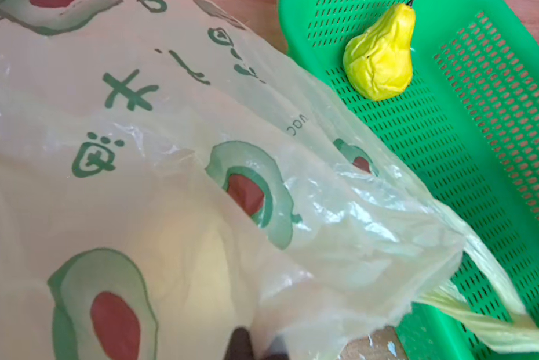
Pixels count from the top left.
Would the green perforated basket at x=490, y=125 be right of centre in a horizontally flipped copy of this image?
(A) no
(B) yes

(A) no

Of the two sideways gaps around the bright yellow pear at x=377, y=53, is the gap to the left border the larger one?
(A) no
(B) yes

(B) yes

